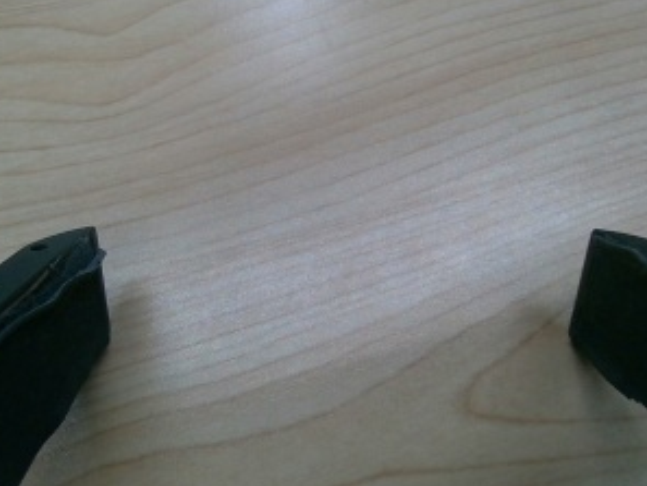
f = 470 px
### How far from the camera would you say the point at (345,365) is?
101 mm.

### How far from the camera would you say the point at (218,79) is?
130 mm.

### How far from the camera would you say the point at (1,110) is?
123 mm.

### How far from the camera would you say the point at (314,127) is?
125 mm.

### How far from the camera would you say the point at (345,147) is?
123 mm.

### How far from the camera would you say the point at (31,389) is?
63 mm.

